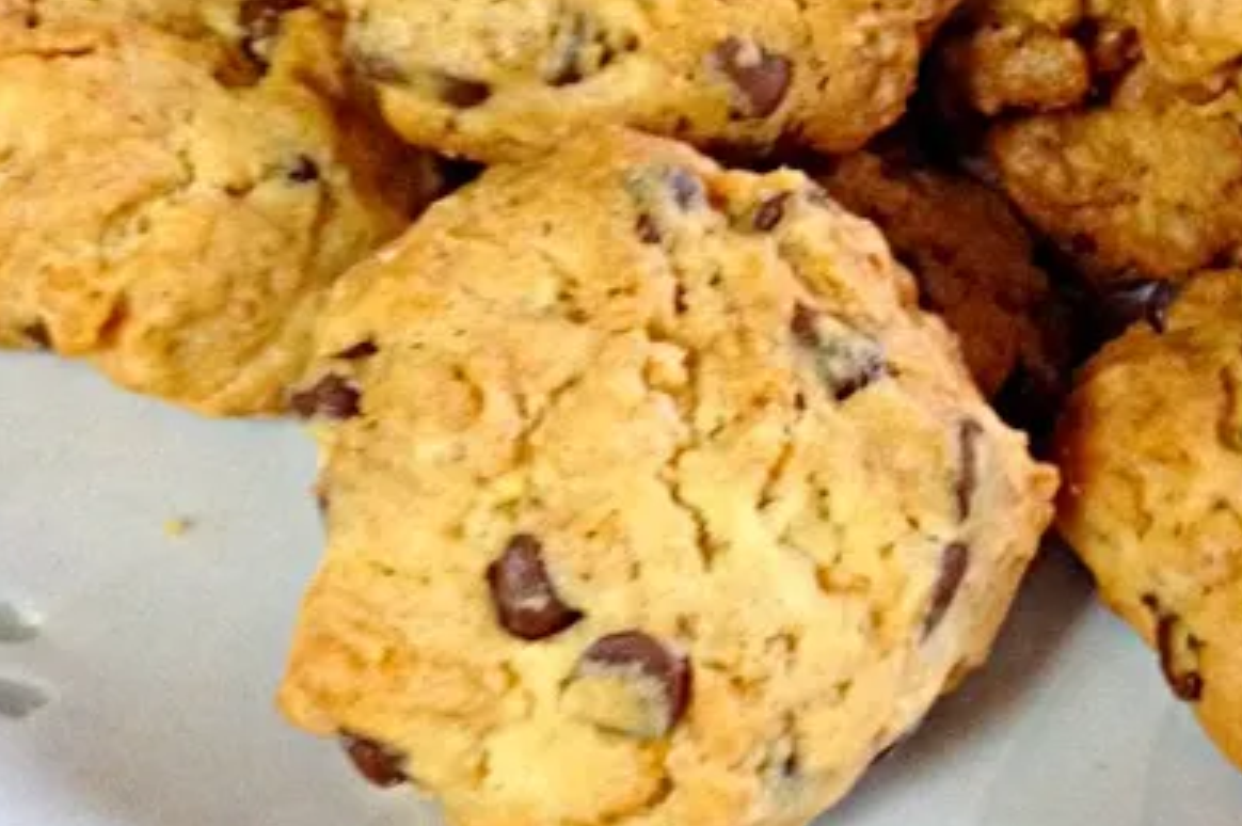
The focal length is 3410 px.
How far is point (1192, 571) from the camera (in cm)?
28.3
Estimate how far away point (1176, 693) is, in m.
0.283
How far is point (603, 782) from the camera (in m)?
0.264
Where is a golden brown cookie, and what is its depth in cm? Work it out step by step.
Pixel: (645, 507)
Edge pixels: (344, 737), (913, 302)
Span in pixels = sqrt((913 - 344)**2 + (737 - 302)**2) = 716 px
Physical span ~ 5.7 cm
Depth = focal length * physical span / span in pixels = 3410 * 5.7 / 716 = 27.1 cm
